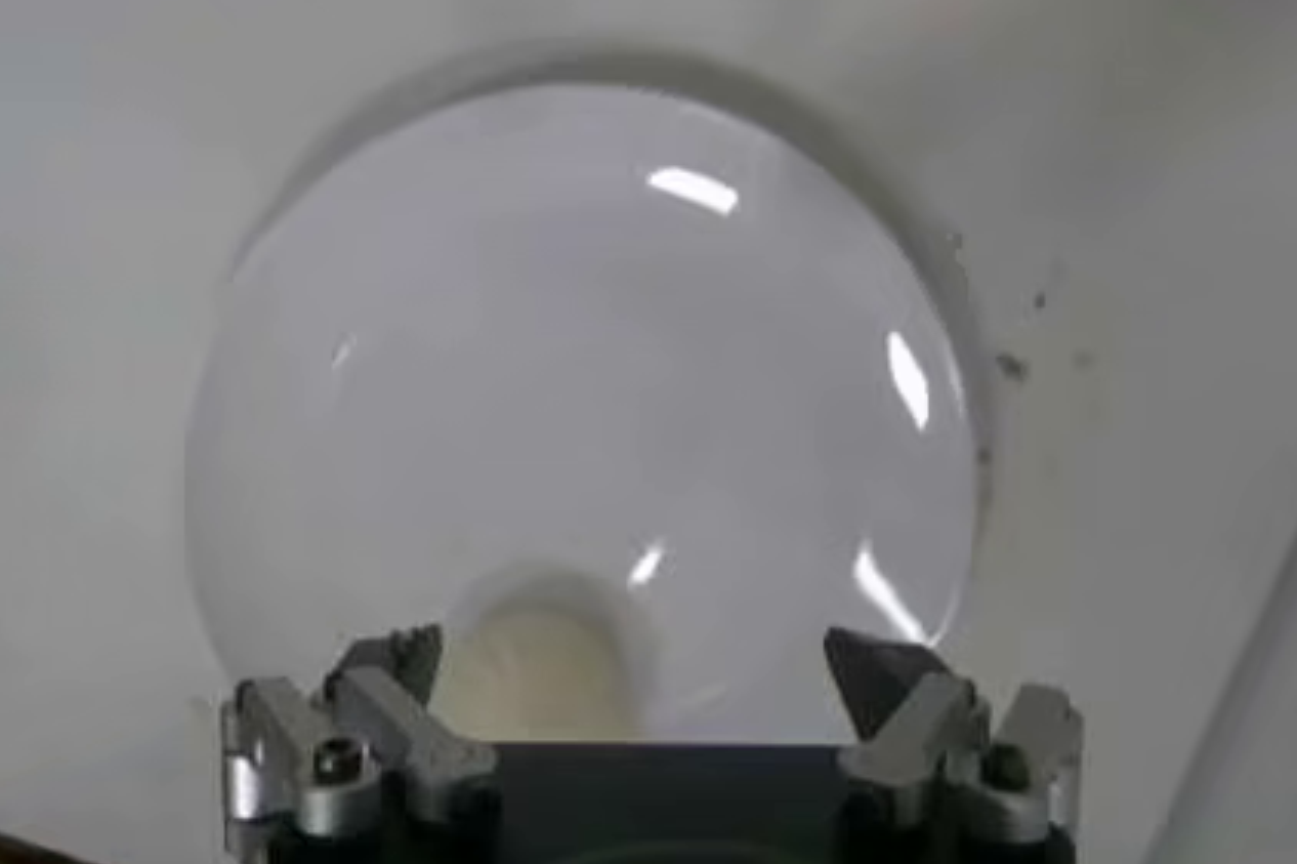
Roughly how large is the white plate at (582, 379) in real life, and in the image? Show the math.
True size ≈ 30.0 cm
Opposite edges: (212, 349), (975, 462)
Size in pixels = √((975 - 212)² + (462 - 349)²) = 771 px
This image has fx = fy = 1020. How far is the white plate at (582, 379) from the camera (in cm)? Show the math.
Distance = focal length × true size / size in pixels = 1020 × 30.0 / 771 = 39.7 cm
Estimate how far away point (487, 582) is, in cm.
41.5
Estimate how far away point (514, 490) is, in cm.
41.1
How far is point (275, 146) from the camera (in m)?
0.398
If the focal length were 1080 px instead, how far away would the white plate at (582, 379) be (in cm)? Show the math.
Distance = focal length × true size / size in pixels = 1080 × 30.0 / 771 = 42.0 cm
